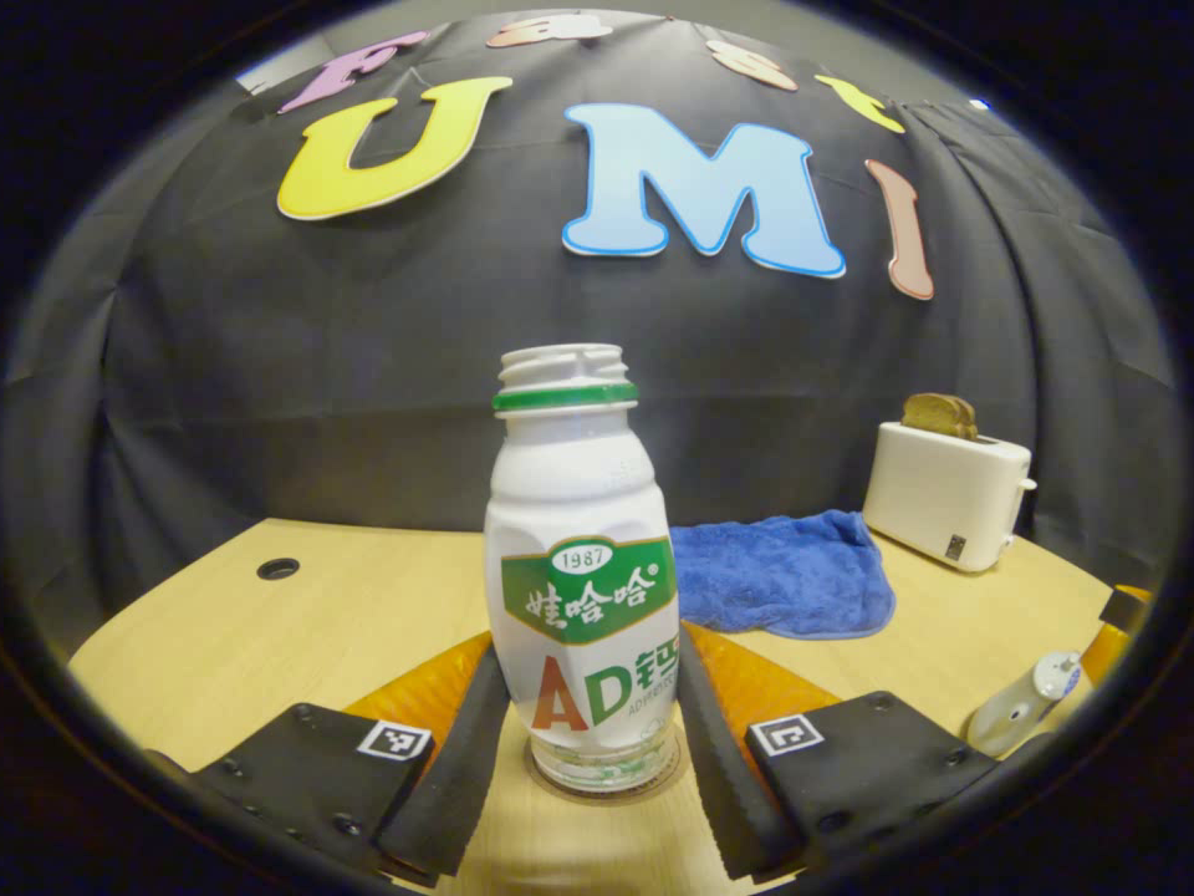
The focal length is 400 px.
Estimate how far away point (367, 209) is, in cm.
37.6
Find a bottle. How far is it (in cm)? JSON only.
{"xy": [583, 595], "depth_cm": 9.1}
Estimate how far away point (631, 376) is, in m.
0.455
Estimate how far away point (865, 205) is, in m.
0.393
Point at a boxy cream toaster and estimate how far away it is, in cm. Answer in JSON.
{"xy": [920, 514], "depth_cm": 38.3}
